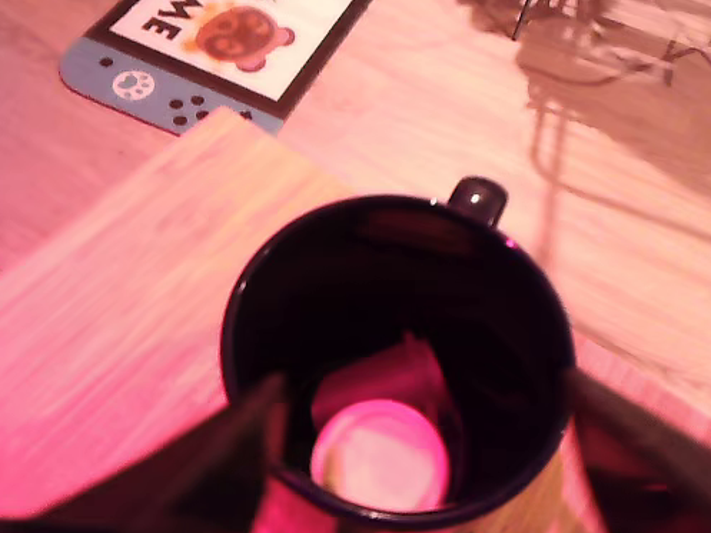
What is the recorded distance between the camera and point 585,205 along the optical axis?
1.25 m

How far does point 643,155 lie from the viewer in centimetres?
134.0

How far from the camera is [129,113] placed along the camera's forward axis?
125.2cm

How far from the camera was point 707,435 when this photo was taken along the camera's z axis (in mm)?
242

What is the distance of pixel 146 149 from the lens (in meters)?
1.22

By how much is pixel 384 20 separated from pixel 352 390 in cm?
140.5

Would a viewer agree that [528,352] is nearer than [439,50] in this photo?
Yes

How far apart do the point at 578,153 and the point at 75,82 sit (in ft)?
3.33

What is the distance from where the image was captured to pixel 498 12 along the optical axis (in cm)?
153.1

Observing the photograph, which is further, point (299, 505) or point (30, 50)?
point (30, 50)

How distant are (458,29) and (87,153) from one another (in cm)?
85.0

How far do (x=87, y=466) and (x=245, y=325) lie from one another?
0.349ft

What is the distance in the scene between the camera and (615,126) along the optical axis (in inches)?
54.19

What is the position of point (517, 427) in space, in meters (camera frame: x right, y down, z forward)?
(0.043, 0.043, 0.173)

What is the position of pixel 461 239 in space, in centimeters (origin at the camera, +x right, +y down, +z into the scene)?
(2.8, -0.7, 17.2)

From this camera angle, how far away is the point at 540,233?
120.9 centimetres

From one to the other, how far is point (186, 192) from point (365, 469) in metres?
0.16

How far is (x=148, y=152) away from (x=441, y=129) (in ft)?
1.87

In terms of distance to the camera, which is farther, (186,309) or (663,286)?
(663,286)

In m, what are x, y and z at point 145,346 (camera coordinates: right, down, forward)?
(-0.077, 0.029, 0.245)

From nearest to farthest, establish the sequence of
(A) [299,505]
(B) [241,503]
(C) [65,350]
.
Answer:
1. (B) [241,503]
2. (A) [299,505]
3. (C) [65,350]

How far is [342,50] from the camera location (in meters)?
1.40

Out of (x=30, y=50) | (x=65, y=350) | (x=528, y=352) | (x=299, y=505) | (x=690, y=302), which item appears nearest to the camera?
(x=299, y=505)
